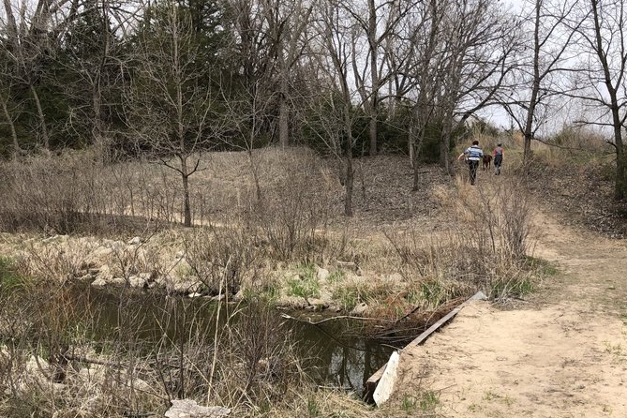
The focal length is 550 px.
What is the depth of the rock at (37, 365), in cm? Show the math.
Endpoints: (25, 365), (49, 365)
Real span ≈ 23.2 cm
Span in pixels = 49 - 25 = 24 px
Depth = focal length * real span / span in pixels = 550 * 23.2 / 24 = 531.7 cm
